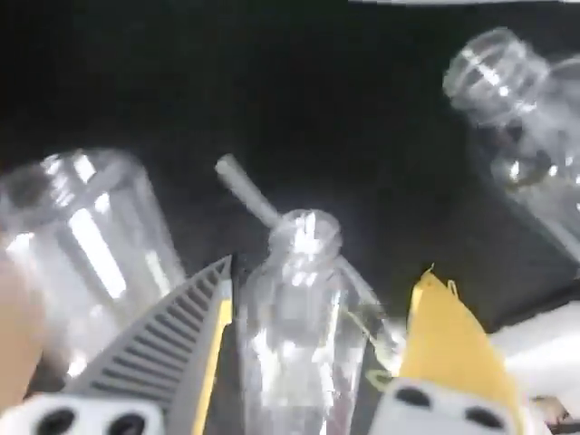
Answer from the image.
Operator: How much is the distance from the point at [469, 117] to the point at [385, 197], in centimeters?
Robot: Estimated: 3.6 cm.
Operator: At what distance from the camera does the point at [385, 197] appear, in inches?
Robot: The camera is 5.7 in from the point at [385, 197].
